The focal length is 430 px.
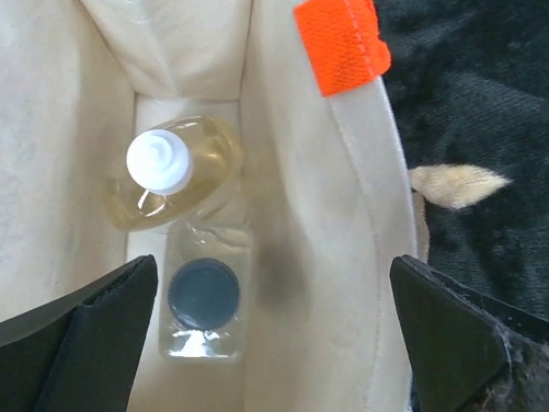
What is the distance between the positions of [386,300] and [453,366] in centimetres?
6.4

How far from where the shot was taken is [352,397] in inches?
6.69

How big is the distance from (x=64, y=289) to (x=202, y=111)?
189 mm

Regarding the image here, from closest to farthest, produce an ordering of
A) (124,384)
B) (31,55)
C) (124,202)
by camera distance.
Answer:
(124,384)
(31,55)
(124,202)

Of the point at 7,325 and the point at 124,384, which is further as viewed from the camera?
the point at 124,384

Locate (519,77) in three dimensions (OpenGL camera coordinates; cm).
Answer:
(12.2, 6.4, -21.1)

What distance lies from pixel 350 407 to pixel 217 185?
136 millimetres

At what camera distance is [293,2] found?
0.175 metres

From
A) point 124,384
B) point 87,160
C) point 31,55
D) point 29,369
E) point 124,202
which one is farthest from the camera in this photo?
point 87,160

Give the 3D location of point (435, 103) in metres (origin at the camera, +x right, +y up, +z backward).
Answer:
(0.090, 0.057, -0.239)

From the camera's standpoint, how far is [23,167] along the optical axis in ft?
0.695

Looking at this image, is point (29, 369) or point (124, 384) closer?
point (29, 369)

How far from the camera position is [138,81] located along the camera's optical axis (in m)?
0.321

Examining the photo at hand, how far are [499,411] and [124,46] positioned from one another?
0.258 m

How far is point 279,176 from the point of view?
266mm

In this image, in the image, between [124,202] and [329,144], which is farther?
[124,202]

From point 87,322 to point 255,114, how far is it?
23.7cm

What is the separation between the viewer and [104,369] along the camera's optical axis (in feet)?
0.350

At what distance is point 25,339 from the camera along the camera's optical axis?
0.258ft

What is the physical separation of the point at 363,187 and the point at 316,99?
44mm

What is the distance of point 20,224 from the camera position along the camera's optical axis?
0.704 feet

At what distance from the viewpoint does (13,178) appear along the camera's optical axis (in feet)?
0.678

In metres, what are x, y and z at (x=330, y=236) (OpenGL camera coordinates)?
(0.027, -0.014, -0.206)
